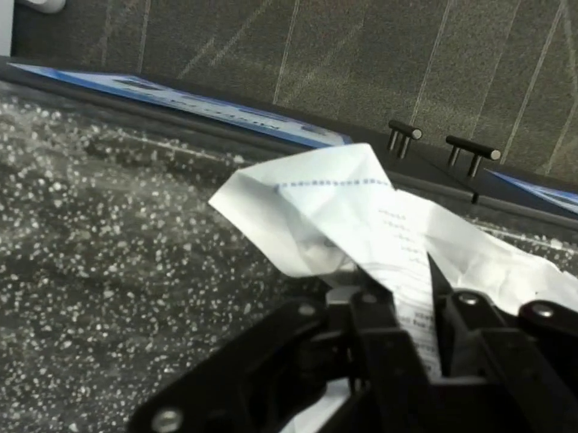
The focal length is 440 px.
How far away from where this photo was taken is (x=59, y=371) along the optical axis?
19.2cm

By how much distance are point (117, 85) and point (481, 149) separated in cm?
37.1

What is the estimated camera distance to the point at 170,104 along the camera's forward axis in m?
0.39

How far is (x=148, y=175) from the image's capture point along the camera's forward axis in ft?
0.55

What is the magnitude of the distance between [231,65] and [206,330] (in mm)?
888

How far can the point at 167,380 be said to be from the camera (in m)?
0.19

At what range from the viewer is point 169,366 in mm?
188

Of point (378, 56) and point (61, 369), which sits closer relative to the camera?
point (61, 369)

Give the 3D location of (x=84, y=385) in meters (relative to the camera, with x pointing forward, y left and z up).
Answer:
(0.193, 0.087, -0.072)

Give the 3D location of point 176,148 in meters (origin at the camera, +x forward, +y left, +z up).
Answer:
(0.164, 0.041, 0.025)

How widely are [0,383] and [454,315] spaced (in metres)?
0.19

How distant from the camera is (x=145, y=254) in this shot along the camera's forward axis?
175 mm

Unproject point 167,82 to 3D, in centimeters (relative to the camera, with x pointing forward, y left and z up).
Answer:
(67.4, 18.2, 20.2)

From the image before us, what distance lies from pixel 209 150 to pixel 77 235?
2.42 inches

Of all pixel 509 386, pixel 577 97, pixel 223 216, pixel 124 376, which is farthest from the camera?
pixel 577 97

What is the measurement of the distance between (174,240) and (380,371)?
108 millimetres

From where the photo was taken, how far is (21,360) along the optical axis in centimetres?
19.2

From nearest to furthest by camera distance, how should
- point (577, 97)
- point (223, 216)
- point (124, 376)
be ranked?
point (223, 216), point (124, 376), point (577, 97)

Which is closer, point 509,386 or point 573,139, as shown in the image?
point 509,386

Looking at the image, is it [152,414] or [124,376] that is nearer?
[152,414]

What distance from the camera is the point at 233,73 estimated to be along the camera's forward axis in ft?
3.23

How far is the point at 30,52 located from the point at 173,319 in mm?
1062

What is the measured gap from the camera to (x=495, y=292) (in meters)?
0.16
